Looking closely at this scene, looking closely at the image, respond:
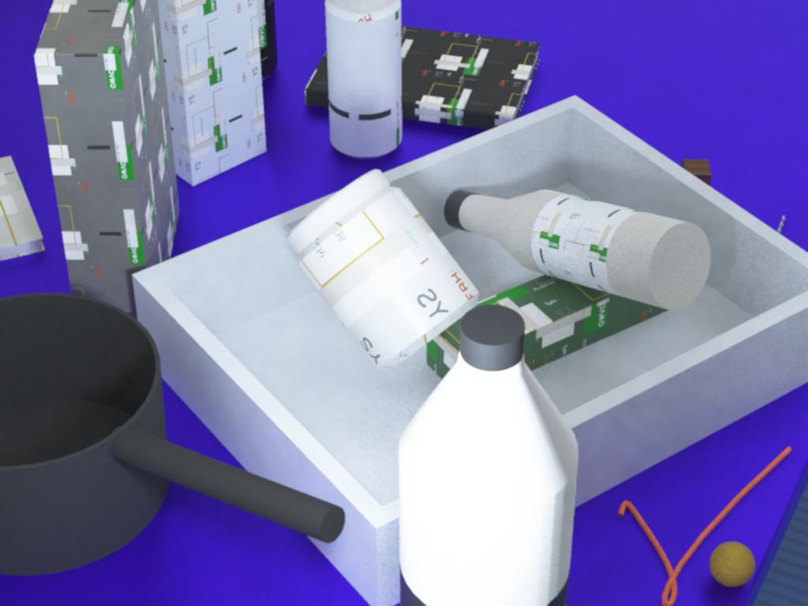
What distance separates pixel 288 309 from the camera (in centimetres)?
131.5

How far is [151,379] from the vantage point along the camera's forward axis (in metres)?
1.17

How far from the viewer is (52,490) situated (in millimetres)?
1070

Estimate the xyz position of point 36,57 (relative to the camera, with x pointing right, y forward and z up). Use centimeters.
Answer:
(-23.9, 114.8, 16.0)

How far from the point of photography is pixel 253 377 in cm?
114.7

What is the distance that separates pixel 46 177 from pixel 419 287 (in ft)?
1.45

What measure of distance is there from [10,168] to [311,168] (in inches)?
9.68

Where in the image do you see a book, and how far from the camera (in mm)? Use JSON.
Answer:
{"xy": [454, 77], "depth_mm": 1545}

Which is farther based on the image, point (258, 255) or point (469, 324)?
point (258, 255)

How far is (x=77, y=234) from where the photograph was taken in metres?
1.24

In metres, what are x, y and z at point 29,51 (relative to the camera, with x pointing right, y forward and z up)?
(-0.342, 1.614, 0.230)

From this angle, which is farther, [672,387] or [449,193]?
[449,193]

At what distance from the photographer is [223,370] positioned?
1.15 meters

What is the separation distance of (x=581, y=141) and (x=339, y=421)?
33.7cm

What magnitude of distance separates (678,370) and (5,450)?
1.491 feet

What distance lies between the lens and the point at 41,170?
4.808 ft

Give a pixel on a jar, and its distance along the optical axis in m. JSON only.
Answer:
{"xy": [381, 270], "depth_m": 1.153}

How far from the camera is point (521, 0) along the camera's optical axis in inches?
66.28

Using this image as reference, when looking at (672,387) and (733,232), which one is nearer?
(672,387)
